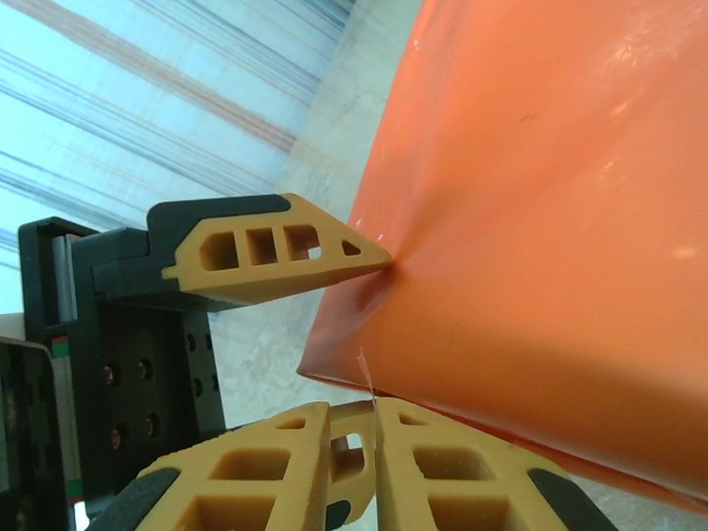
So which is further, the point at (364, 229) or the point at (682, 217)?
A. the point at (364, 229)
B. the point at (682, 217)
A
Pick the nearer of the point at (22, 50) and the point at (291, 385).
A. the point at (22, 50)
B. the point at (291, 385)
B
Between the point at (180, 29) and the point at (315, 370), which is further from where the shot was taken?
A. the point at (315, 370)
B. the point at (180, 29)
B
If I'm looking through this camera, how far away is the point at (518, 124)?
A. 59 mm
B. 109 mm
B
Roughly how far is the point at (291, 385) from the point at (518, 124) in the actual scene?
A. 815 mm
B. 167 mm
C. 283 mm
D. 480 mm
C
